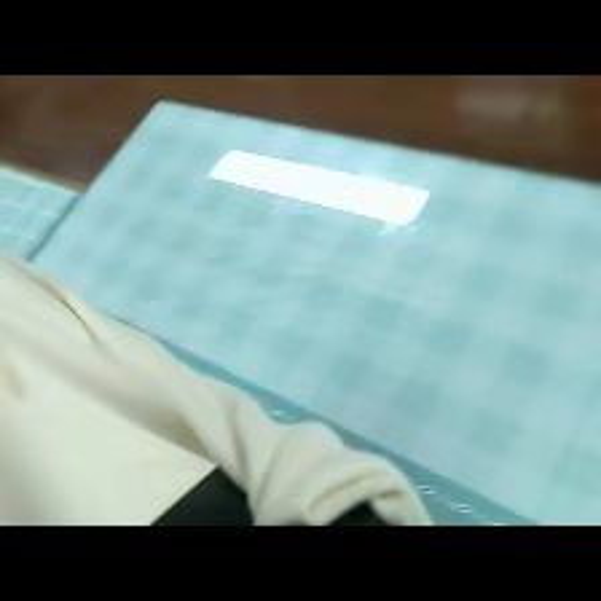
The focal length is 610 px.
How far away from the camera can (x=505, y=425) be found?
562 millimetres

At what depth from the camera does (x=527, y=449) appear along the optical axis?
545 mm

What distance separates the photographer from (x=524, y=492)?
529mm
